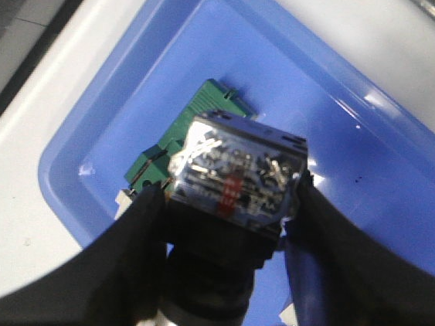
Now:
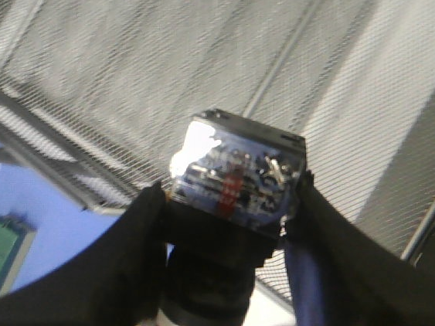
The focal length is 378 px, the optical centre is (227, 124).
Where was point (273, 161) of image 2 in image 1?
moved
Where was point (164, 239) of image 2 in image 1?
on the gripper
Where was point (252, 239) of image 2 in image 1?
moved
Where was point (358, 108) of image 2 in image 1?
out of view
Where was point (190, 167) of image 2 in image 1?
moved
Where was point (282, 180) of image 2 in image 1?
moved
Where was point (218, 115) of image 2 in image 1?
on the gripper
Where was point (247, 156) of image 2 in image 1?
moved
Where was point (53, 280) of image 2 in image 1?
on the gripper
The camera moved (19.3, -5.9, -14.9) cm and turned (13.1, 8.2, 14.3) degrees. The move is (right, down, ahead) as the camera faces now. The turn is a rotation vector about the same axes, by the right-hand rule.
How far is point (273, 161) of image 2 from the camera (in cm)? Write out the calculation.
Match in image 1: it moved, so can't triangulate
Estimated depth ≈ 10.5 cm
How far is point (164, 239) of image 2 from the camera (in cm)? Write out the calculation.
Match in image 1: it moves with the camera, so can't triangulate
Estimated depth ≈ 11.0 cm
